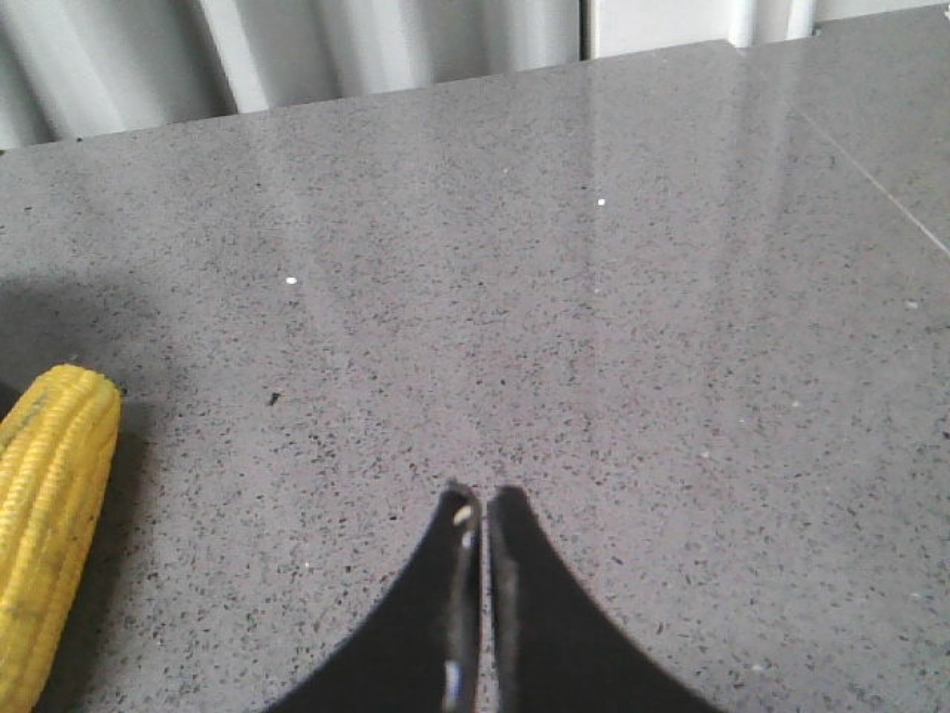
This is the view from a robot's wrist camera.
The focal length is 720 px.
How far are the pincers' tips from the corn? 24.5 cm
